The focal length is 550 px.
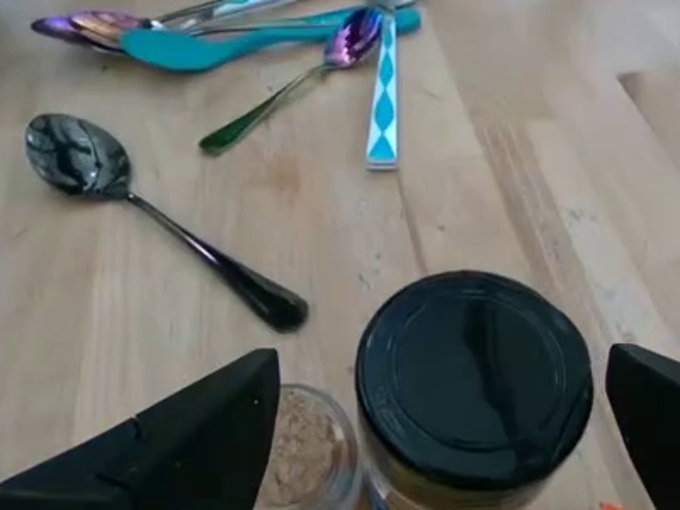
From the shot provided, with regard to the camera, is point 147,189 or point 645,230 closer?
point 645,230

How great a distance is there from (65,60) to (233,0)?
107 millimetres

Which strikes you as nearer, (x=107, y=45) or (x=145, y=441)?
(x=145, y=441)

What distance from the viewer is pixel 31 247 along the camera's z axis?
0.259 m

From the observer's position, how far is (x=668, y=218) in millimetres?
244

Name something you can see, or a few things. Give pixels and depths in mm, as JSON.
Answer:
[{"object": "spice jar", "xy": [471, 402], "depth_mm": 94}, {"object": "smaller cork-topped jar", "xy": [300, 466], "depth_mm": 137}]

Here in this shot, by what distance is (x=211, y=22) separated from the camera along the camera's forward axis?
350mm

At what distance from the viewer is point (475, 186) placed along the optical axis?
0.263 m

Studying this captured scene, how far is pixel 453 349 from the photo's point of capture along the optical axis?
0.100 m

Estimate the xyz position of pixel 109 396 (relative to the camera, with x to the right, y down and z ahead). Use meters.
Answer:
(-0.086, 0.053, 0.213)

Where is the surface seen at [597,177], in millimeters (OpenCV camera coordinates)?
(127, -38, 262)

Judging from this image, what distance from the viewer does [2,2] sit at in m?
0.384

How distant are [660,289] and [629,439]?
15.4cm

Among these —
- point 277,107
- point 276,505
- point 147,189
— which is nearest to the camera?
point 276,505

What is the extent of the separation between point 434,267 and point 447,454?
15.2cm

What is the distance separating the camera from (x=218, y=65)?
13.02 inches

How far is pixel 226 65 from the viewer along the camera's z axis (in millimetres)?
331

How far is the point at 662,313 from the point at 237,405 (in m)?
0.197
